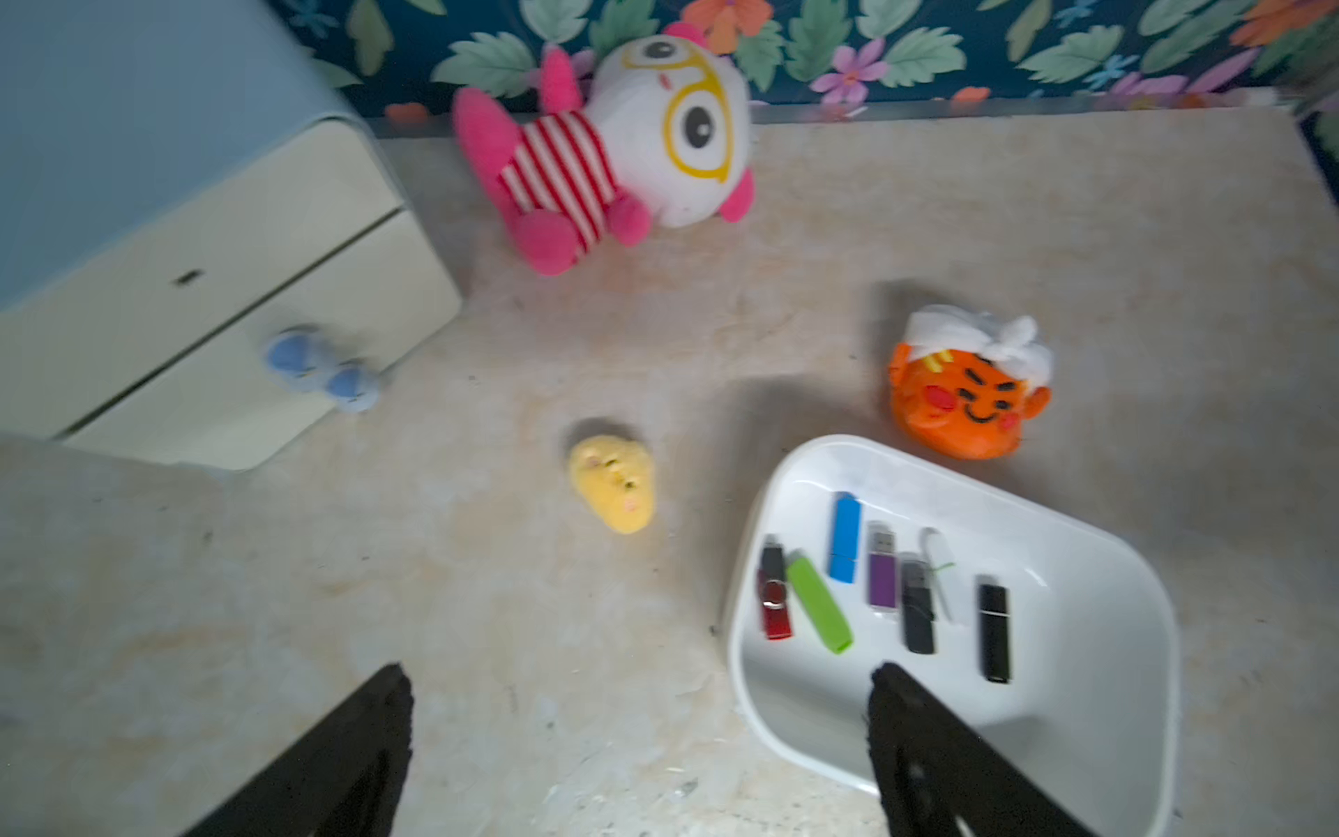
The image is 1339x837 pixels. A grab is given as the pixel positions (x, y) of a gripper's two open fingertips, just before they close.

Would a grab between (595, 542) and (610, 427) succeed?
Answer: Yes

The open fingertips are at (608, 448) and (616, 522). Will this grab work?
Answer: No

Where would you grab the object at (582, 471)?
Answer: [[555, 485], [667, 485]]

